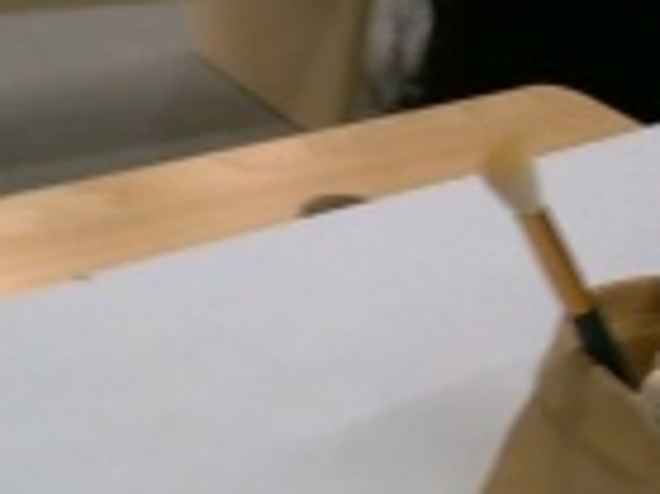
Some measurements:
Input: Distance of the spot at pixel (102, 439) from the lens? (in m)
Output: 0.314 m
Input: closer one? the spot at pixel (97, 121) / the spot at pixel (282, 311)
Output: the spot at pixel (282, 311)
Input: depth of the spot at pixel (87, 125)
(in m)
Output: 2.046 m
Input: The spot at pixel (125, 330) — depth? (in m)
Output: 0.366 m
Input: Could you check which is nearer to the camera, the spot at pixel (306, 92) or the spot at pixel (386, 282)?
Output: the spot at pixel (386, 282)
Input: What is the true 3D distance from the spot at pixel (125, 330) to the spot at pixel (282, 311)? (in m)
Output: 0.059 m
